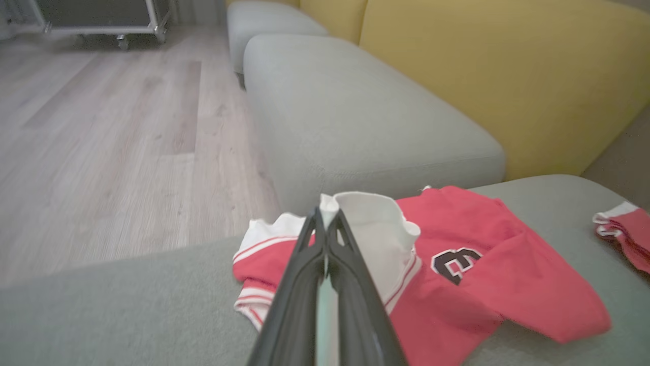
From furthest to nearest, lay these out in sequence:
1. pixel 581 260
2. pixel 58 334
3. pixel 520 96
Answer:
pixel 520 96, pixel 581 260, pixel 58 334

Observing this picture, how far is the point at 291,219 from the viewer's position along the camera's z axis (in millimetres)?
343

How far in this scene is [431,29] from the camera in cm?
88.0

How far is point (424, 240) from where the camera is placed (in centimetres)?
30.3

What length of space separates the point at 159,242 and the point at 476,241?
0.750 metres

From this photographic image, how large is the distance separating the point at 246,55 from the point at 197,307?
3.891ft

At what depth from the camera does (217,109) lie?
4.156 feet

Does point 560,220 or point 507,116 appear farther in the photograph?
point 507,116

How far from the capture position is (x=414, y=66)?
97.7 cm

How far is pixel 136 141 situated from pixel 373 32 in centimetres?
118.5

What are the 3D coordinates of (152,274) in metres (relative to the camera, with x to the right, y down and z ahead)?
(-0.179, 0.082, 0.251)

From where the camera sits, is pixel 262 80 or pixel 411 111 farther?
pixel 262 80

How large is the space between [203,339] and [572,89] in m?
0.822

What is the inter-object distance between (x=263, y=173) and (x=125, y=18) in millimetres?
1730

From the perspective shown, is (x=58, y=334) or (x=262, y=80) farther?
(x=262, y=80)

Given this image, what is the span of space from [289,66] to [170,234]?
632 millimetres

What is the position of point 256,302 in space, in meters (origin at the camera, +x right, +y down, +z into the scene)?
(-0.065, 0.101, 0.232)

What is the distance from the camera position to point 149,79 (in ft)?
4.711

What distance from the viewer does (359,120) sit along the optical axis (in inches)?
22.61

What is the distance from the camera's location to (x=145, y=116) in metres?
1.139

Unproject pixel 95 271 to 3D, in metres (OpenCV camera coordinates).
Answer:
(-0.240, 0.080, 0.249)

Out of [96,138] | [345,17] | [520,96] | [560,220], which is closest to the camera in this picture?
[560,220]

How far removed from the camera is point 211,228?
736 mm
